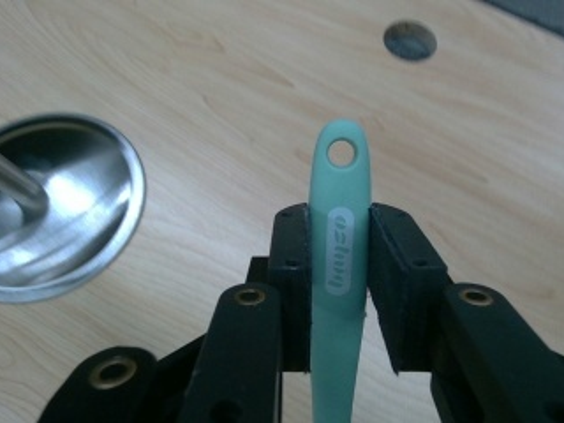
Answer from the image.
**Checking: how far is the spot at pixel (501, 150) from my camera right now?**
It's about 301 millimeters away.

**Of the two, the spot at pixel (286, 50) and the mint-green utensil handle at pixel (339, 219), which is closest to the camera?**
The mint-green utensil handle at pixel (339, 219) is nearer.

**So how far away from us is the spot at pixel (41, 44) in this picture?**
Its depth is about 344 millimeters.

**Estimate the distance between the camera and the spot at pixel (453, 60).**
I'd estimate 335 millimeters.

**please estimate depth for the spot at pixel (363, 30)**
Its depth is about 348 millimeters.

**Are the camera and the spot at pixel (411, 101) separated by more than 400 millimeters? Reply YES or NO.**
NO.

**What's the distance from my viewpoint to the spot at pixel (496, 51)?**
That's 338 millimeters.

